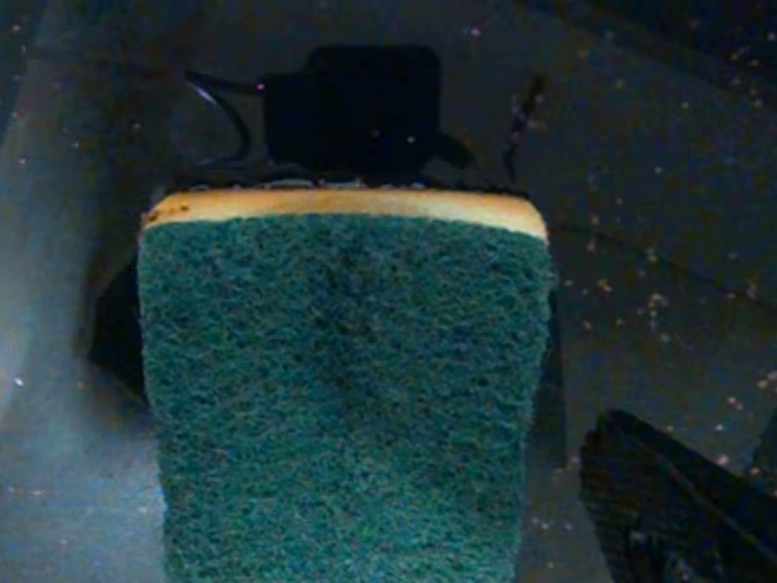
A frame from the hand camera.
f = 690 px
- Up/down (gripper camera) from the gripper's centerline to the green-and-yellow sponge at pixel [341, 374]: Up.
- the green-and-yellow sponge at pixel [341, 374] distance to camera: 4 in.
